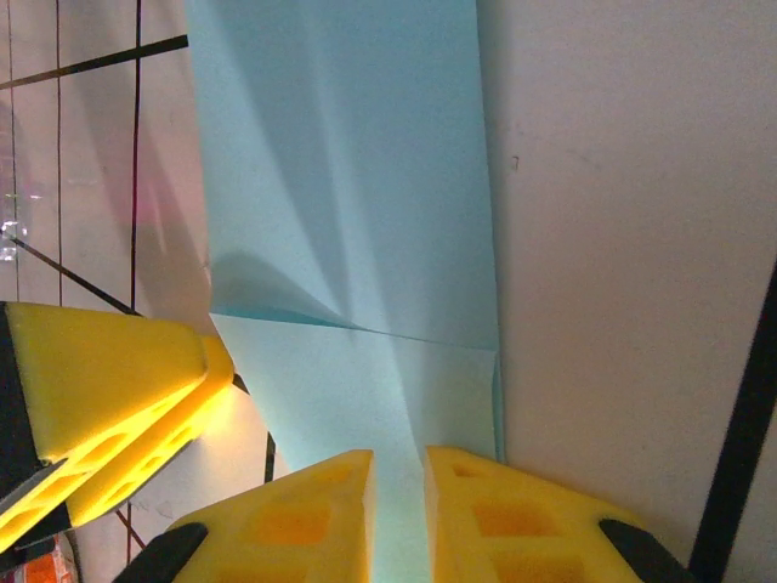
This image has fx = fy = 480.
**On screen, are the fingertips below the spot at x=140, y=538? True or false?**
false

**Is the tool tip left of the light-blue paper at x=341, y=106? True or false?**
false

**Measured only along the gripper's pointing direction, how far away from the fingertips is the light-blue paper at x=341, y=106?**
4.7 centimeters

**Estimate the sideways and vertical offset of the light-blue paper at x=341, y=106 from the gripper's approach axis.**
1.3 centimeters to the left and 6.3 centimeters up

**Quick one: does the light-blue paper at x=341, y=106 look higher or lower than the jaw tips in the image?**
higher

